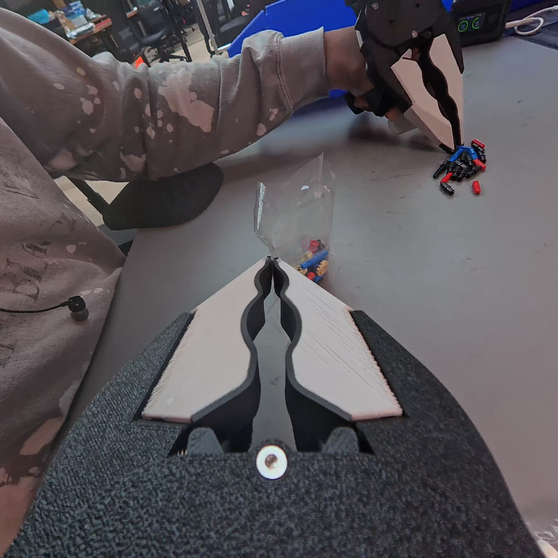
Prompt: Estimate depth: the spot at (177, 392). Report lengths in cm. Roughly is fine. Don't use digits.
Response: seven centimetres

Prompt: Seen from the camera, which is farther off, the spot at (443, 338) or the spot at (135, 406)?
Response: the spot at (443, 338)

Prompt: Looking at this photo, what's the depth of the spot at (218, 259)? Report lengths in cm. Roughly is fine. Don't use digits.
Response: twenty-eight centimetres

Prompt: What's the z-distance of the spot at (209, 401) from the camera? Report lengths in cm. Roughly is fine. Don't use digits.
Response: seven centimetres

